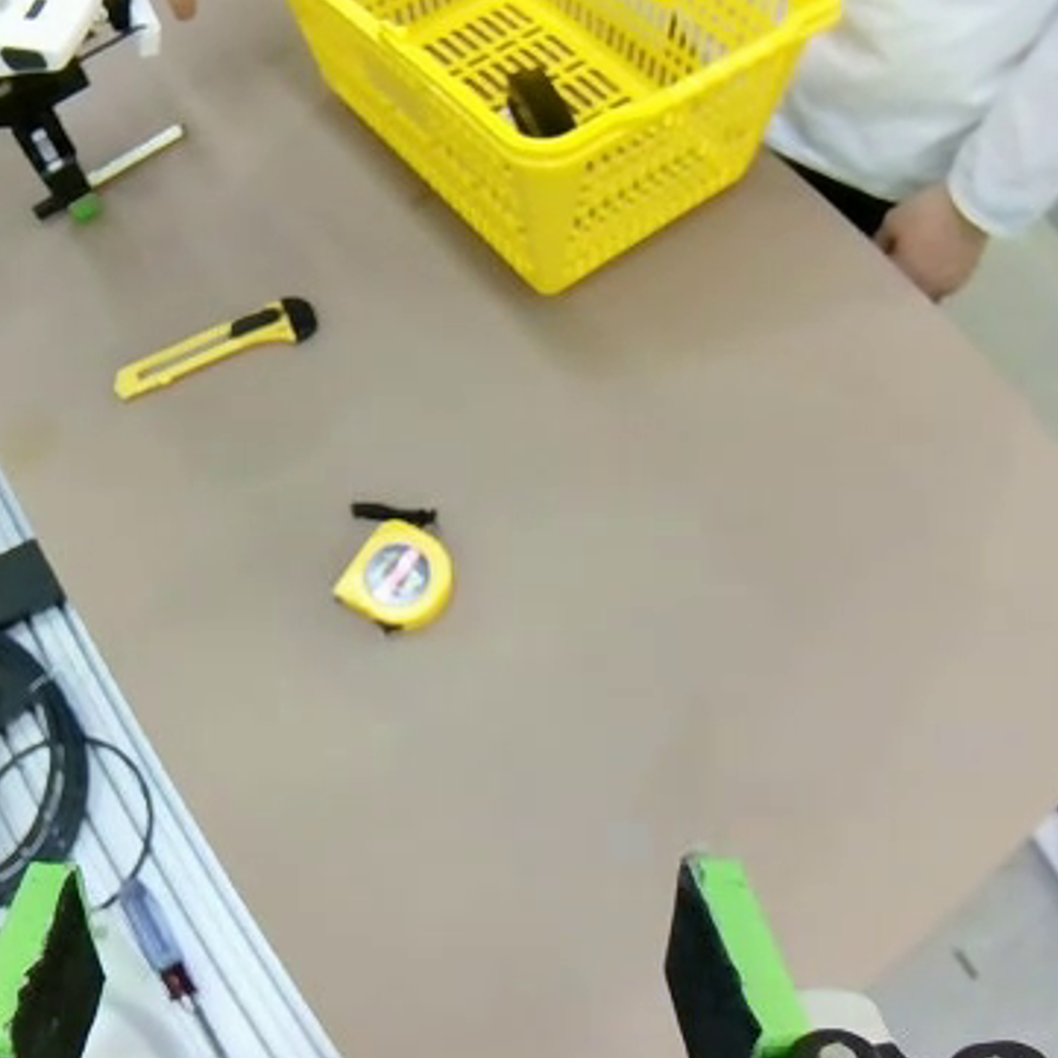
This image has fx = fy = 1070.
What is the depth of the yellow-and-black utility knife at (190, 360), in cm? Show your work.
True size: about 14.6 cm
Edge pixels: (115, 391), (314, 312)
Size in the image = sqrt((314 - 115)^2 + (391 - 312)^2) = 214 px
Depth = focal length * true size / size in the image = 1070 * 14.6 / 214 = 73.0 cm
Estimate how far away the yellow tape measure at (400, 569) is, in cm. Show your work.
True size: about 6.1 cm
Edge pixels: (354, 557), (454, 583)
Size in the image = sqrt((454 - 354)^2 + (583 - 557)^2) = 103 px
Depth = focal length * true size / size in the image = 1070 * 6.1 / 103 = 63.4 cm
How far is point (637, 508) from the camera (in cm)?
63.4
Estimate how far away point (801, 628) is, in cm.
59.4
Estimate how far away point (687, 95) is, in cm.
51.8
